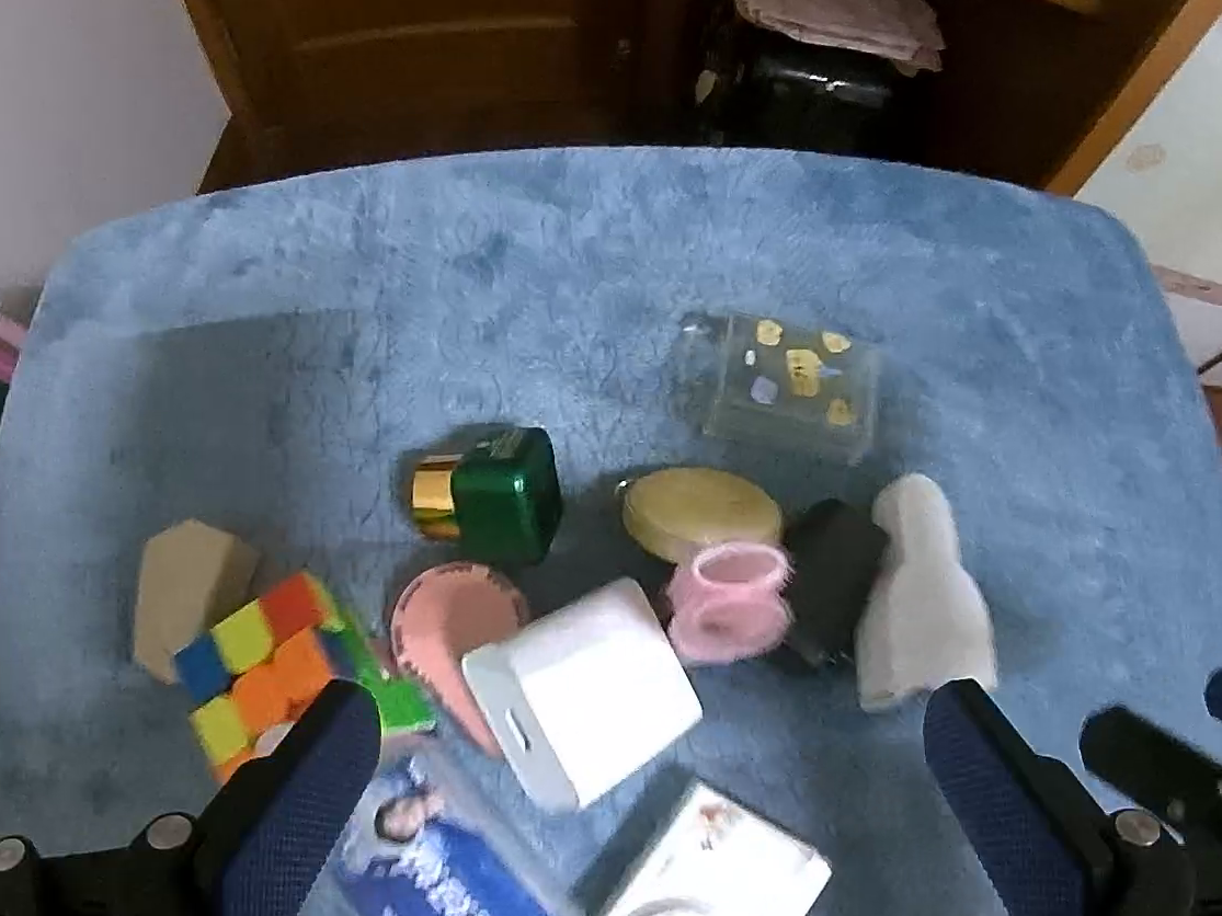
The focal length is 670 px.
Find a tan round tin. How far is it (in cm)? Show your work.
Pixel: (698, 508)
Endpoints: (624, 526), (769, 495)
Size in the image = √((769 − 624)² + (526 − 495)²) = 148 px
True size ≈ 5.2 cm
Distance = focal length × true size / size in the image = 670 × 5.2 / 148 = 23.5 cm
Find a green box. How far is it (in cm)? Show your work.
Pixel: (498, 494)
Endpoints: (474, 446), (496, 566)
Size in the image = √((496 − 474)² + (566 − 446)²) = 122 px
True size ≈ 3.9 cm
Distance = focal length × true size / size in the image = 670 × 3.9 / 122 = 21.4 cm
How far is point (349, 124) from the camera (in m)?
1.108
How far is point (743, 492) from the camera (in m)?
0.234
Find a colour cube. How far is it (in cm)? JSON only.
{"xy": [260, 675], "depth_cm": 16.6}
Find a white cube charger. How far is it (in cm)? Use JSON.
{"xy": [583, 703], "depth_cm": 18.2}
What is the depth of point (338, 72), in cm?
100.7
